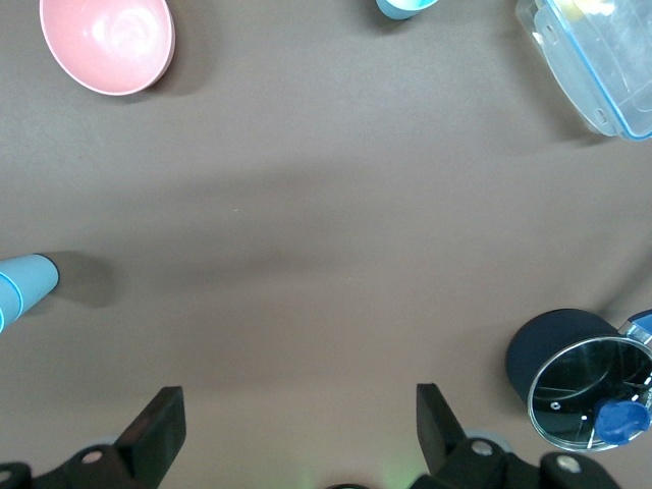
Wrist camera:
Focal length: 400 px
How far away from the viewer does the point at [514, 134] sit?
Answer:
47.8 cm.
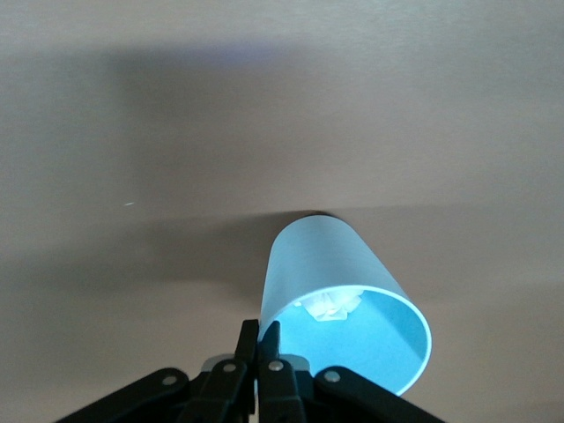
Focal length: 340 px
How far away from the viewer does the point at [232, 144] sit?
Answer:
18.7 cm.
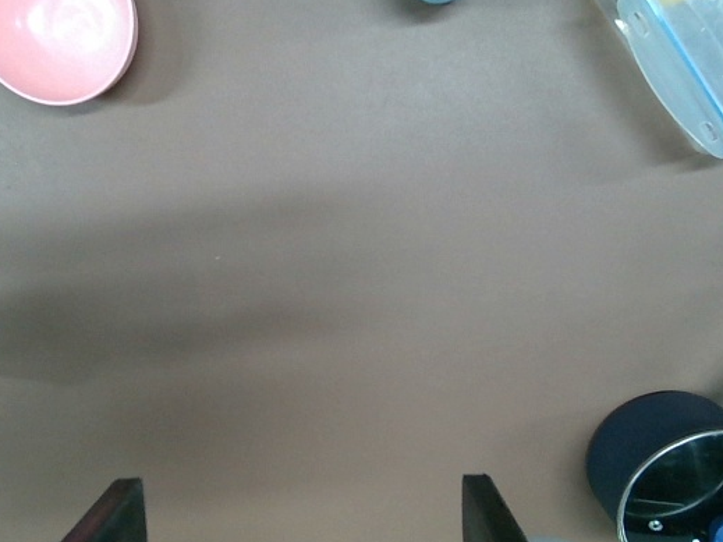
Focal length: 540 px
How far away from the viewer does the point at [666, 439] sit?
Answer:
48.9 cm.
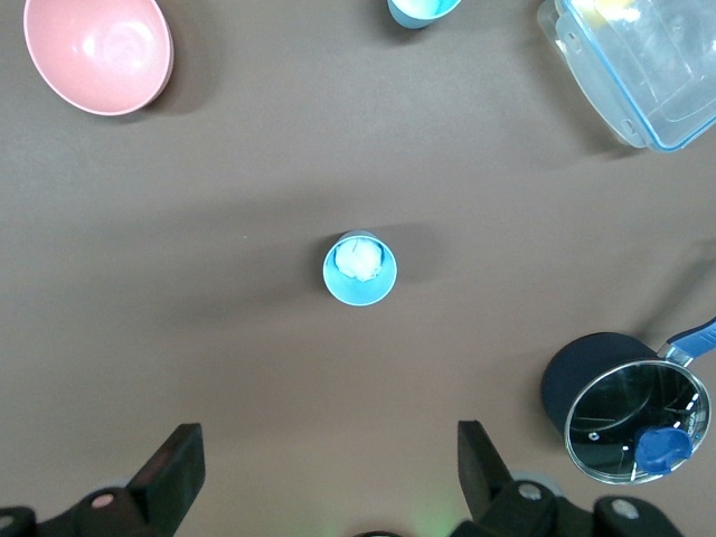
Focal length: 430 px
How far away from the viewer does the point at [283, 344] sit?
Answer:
56.6 cm.
